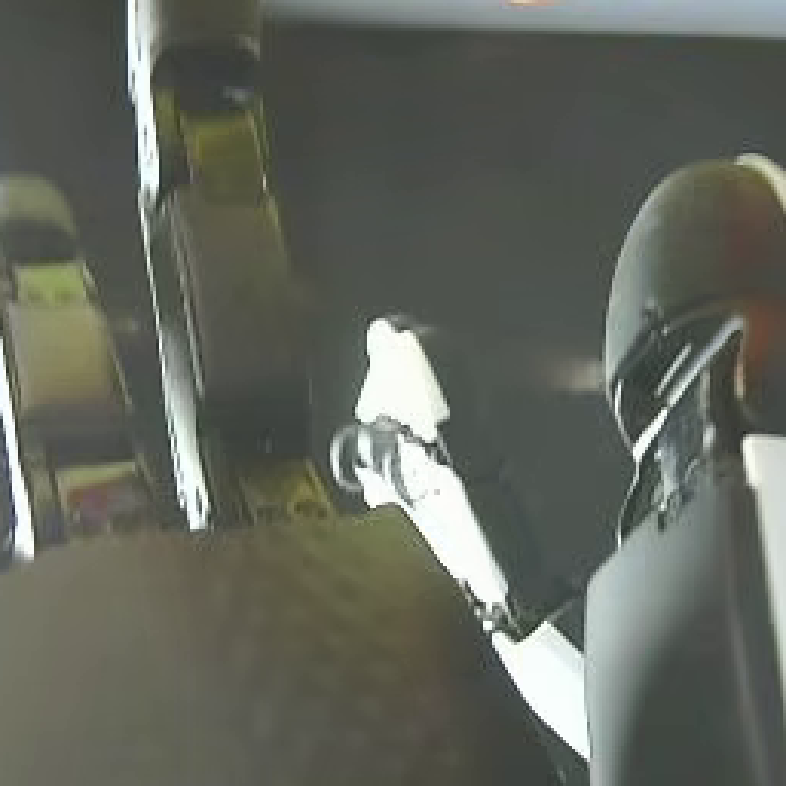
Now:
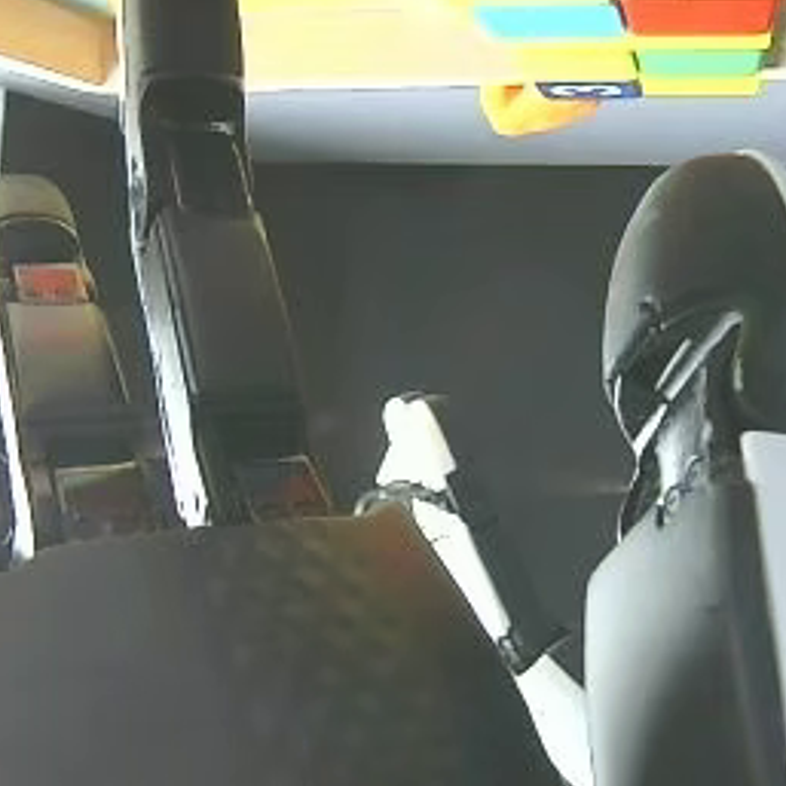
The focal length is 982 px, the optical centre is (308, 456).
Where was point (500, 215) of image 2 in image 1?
[498, 86]
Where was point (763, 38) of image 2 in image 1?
out of view
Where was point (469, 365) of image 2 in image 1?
[460, 253]
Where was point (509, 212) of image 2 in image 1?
[509, 82]
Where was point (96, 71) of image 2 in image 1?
out of view
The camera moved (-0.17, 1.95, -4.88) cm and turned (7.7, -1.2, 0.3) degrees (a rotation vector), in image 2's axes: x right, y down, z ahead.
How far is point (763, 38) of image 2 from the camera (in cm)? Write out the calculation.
Same point in image 1: out of view, so can't triangulate
Depth ≈ 20.2 cm
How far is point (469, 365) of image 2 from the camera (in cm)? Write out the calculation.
Same point in image 1: (460, 253)
Lens distortion: small
Without the rotation = (460, 253) rotated by (-7.7, 1.2, -0.3) degrees = (477, 386)
Disparity in y = 386 − 365 = 21 px
Pixels from centre = 386 − 456 = -70 px
Depth = (focal length × move down − pixels from centre × move ahead) / disparity = (982 × 1.95 − (-70) × (-4.88)) / 21 = (1914.9 − 341.6) / 21 = 1573.3 / 21 = 74.9 cm
